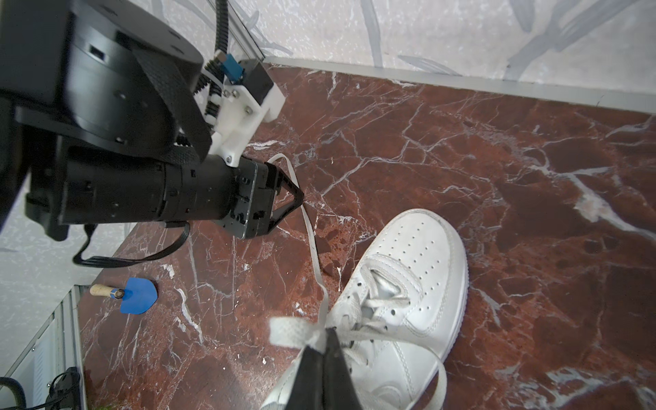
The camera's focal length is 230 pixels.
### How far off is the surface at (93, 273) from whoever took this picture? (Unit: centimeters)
Looks like 59.4 cm.

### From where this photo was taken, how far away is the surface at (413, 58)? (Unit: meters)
Somewhere near 0.370 m.

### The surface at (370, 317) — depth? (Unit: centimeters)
Its depth is about 18.3 cm.

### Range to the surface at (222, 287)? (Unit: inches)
Depth: 14.2 in.

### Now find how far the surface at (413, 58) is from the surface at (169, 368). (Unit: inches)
Close to 23.0 in.

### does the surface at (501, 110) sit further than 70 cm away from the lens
nope

